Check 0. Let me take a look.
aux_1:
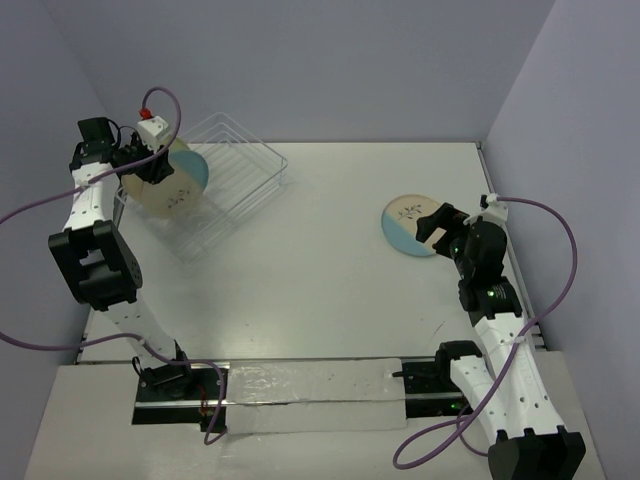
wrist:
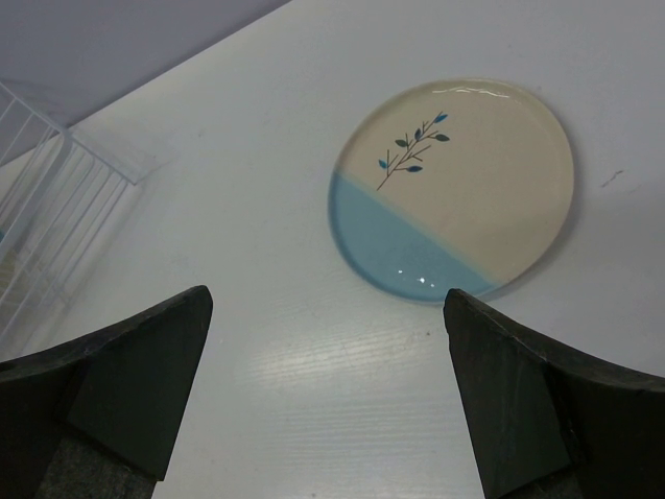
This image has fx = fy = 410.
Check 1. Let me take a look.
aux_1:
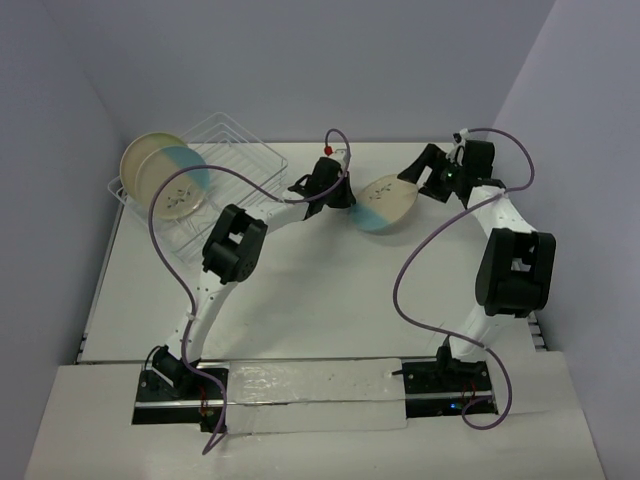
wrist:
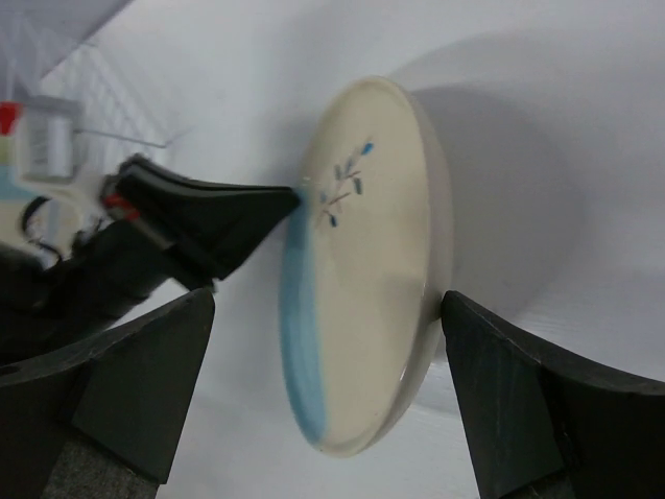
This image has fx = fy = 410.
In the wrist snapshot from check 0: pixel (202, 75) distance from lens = 56 centimeters
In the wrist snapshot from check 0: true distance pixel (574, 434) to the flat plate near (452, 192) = 30 centimeters
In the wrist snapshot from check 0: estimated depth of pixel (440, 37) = 40 centimeters
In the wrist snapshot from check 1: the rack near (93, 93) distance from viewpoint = 57 centimeters
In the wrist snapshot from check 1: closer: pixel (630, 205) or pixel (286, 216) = pixel (630, 205)
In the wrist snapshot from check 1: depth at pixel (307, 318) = 27 centimeters
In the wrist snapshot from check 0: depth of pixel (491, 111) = 35 centimeters
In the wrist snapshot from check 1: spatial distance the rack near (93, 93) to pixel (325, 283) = 52 centimeters
